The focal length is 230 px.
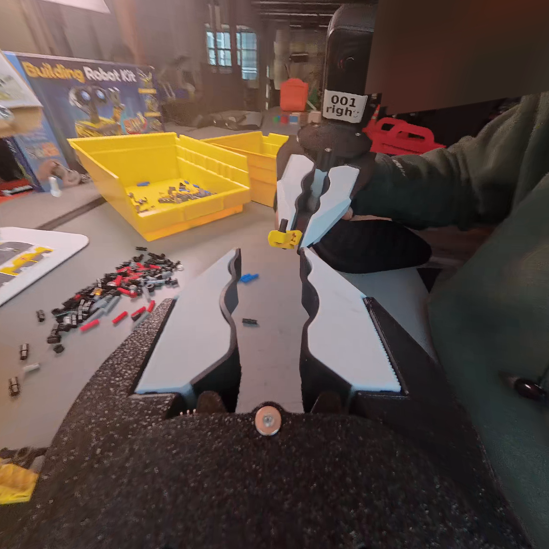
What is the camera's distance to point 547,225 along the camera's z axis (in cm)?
17.6

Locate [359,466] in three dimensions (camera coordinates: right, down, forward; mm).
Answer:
(17, 38, 45)

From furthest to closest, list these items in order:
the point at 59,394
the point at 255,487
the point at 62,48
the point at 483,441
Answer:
the point at 62,48 > the point at 59,394 > the point at 483,441 > the point at 255,487

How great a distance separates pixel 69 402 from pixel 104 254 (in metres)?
0.218

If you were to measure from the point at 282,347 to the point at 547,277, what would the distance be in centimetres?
20.8

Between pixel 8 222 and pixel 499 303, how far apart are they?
2.209ft

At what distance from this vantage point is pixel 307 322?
0.239 metres

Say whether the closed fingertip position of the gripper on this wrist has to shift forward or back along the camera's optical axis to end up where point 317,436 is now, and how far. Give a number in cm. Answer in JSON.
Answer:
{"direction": "back", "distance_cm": 10.3}

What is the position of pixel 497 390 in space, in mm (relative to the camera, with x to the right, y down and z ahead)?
(161, 84, 167)

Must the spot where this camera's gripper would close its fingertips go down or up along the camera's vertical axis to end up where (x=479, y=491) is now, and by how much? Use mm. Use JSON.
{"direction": "down", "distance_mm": 57}

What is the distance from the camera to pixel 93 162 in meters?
0.350

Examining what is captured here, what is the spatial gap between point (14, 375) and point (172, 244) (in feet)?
0.729

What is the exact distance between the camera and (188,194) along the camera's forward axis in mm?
492

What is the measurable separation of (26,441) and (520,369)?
0.346 m

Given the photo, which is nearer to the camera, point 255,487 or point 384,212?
point 255,487

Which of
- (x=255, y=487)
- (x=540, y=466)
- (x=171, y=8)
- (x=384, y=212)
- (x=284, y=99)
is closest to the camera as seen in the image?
(x=255, y=487)

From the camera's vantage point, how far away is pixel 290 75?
13.855 feet

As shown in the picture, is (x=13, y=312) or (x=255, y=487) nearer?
(x=255, y=487)

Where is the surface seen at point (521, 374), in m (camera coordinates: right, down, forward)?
(0.169, 0.068, 0.157)

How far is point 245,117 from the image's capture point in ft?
3.295

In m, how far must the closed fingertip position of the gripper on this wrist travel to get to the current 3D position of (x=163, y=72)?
1.287

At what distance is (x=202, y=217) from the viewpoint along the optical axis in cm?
40.3

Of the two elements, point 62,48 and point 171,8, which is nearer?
point 62,48

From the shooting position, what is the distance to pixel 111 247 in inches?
13.69

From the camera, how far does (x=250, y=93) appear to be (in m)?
4.091

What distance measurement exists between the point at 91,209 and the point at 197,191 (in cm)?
20.3

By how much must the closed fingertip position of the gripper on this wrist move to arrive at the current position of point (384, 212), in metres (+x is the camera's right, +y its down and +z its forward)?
(0.166, -0.080, 0.195)
